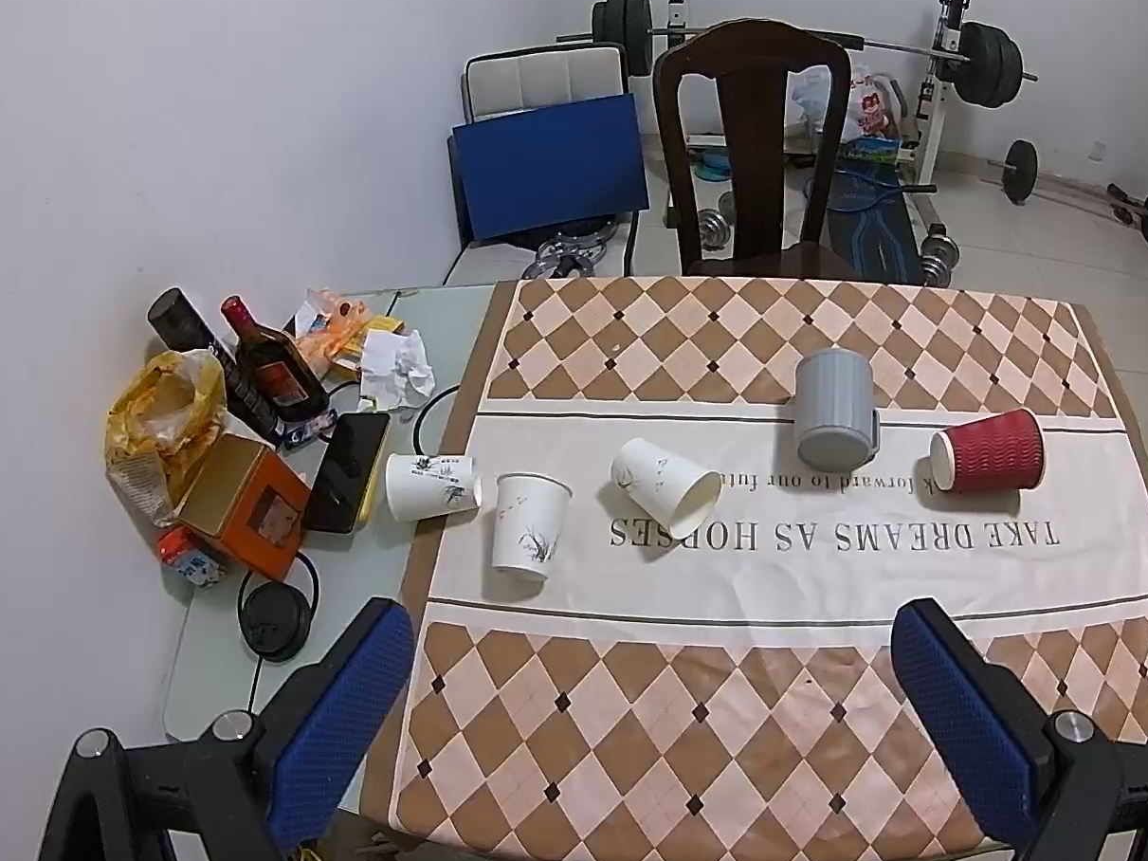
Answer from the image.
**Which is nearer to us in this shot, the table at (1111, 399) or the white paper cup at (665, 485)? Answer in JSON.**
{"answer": "white paper cup"}

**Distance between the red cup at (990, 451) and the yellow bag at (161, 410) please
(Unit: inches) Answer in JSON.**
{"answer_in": 35.5}

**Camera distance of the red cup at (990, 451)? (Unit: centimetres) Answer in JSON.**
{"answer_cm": 54.1}

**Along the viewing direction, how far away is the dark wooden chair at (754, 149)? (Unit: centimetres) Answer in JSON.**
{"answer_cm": 115.1}

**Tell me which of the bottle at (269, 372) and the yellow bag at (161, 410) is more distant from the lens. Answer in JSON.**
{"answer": "bottle"}

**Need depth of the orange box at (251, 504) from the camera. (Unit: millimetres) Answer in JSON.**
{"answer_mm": 527}

